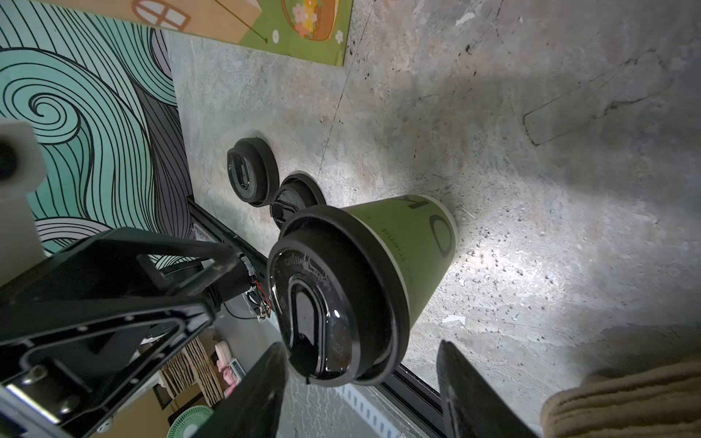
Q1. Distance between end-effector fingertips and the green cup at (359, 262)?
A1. 0.033m.

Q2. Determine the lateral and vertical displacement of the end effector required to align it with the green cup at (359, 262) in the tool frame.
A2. Right by 0.001m, up by 0.027m.

